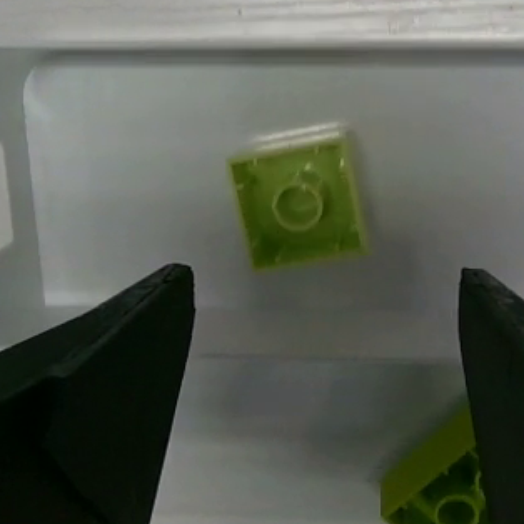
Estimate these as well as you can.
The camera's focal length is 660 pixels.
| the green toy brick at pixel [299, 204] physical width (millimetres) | 31 |
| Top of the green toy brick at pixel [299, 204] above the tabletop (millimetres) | 23 |
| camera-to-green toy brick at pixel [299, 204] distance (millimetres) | 173 |
